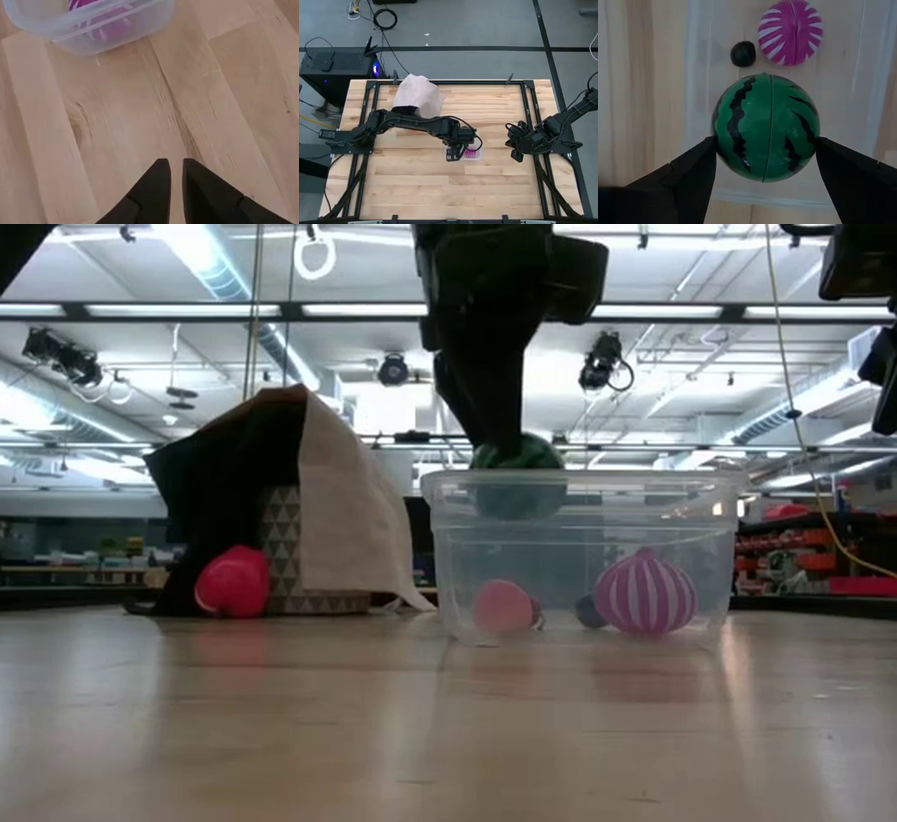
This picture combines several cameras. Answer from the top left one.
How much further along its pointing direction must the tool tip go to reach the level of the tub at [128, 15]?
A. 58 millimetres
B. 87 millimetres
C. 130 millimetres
C
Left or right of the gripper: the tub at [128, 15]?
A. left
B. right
A
